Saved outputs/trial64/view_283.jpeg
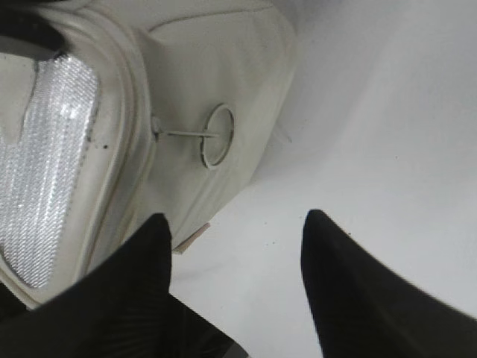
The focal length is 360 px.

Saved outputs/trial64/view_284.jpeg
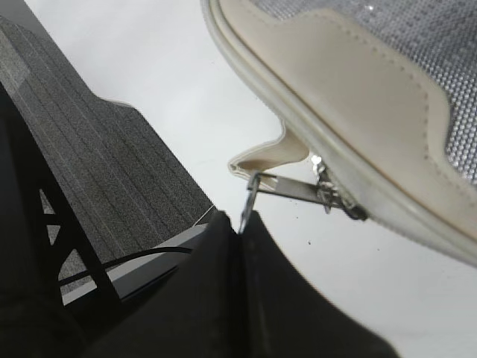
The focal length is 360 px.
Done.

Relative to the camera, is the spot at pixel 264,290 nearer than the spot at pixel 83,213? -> Yep
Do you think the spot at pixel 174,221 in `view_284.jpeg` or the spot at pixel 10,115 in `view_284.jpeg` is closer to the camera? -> spot at pixel 10,115 in `view_284.jpeg`
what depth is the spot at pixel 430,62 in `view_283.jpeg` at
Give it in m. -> 0.203
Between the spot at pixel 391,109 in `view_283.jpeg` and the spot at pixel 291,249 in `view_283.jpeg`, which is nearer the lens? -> spot at pixel 391,109 in `view_283.jpeg`
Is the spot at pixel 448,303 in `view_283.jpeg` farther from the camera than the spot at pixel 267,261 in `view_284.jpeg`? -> Yep
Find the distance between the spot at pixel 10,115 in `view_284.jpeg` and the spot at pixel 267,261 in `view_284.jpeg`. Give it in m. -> 0.428
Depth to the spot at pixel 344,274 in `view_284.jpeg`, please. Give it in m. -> 0.235
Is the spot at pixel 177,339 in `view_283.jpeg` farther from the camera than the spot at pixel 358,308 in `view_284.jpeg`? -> Yep
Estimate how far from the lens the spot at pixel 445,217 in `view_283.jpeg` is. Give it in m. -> 0.217
